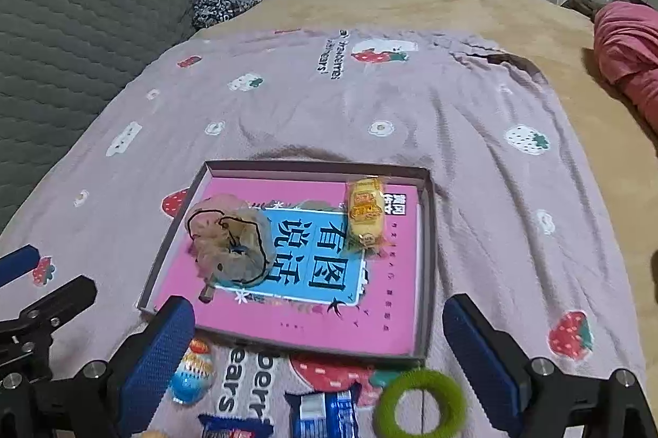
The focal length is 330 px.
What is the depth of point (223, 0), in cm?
103.6
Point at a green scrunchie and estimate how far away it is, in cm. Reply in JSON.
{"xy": [439, 385], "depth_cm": 24.4}
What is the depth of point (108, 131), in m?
0.587
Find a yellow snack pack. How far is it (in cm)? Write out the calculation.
Location: (364, 192)
Edges: (347, 212), (384, 212)
Span in the image = 384 - 347 = 37 px
True span ≈ 4.0 cm
Depth = focal length · true span / span in the image = 330 · 4.0 / 37 = 35.7 cm
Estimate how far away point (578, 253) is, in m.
0.307
